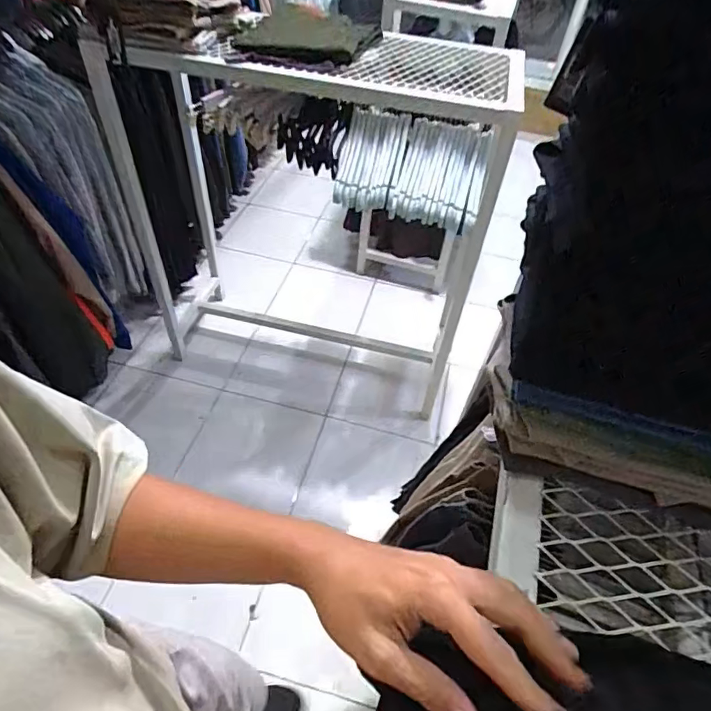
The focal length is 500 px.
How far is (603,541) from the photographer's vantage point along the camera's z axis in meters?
0.43

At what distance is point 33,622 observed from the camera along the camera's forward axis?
0.790 feet

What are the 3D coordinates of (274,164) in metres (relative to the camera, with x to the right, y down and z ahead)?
(-0.403, -0.958, 2.509)

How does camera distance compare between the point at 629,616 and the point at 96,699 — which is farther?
the point at 629,616

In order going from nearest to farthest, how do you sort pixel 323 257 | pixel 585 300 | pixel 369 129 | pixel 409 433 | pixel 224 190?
pixel 585 300 → pixel 369 129 → pixel 409 433 → pixel 224 190 → pixel 323 257

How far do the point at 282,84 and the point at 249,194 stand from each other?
62.33 inches

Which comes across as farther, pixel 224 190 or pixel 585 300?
pixel 224 190

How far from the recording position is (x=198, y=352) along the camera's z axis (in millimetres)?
1915

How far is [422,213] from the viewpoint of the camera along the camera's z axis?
1.23 metres

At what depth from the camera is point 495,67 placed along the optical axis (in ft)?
4.04

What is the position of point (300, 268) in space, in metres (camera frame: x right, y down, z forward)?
(-0.260, -0.408, 2.353)

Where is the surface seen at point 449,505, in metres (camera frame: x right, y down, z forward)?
(0.115, 0.182, 0.609)

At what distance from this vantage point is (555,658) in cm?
29.2

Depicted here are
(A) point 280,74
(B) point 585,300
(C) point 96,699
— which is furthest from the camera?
(A) point 280,74

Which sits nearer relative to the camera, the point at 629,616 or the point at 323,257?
the point at 629,616

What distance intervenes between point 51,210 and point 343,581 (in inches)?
55.87

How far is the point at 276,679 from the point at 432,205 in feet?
4.07

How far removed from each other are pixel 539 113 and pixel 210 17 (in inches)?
28.34

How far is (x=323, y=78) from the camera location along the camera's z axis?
106.3 cm

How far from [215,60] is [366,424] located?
1.20m

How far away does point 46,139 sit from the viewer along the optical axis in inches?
50.67

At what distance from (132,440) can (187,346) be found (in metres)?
1.57

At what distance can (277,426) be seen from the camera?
70.92 inches
